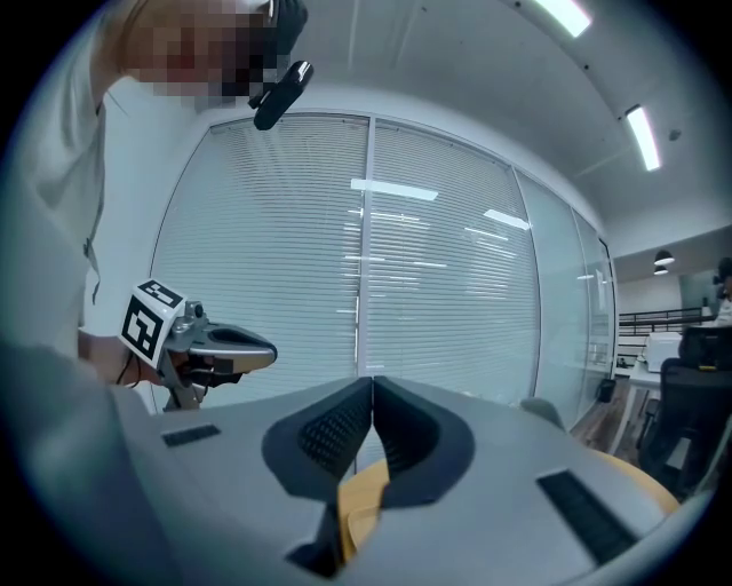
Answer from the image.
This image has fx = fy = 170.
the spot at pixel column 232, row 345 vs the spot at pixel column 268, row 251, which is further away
Probably the spot at pixel column 268, row 251.
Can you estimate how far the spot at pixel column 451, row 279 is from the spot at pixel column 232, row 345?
Just about 78.9 centimetres.
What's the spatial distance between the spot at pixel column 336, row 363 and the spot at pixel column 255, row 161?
101.2 centimetres
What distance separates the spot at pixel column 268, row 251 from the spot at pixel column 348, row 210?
37.1 centimetres or so.
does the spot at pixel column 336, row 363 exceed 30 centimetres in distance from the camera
Yep.
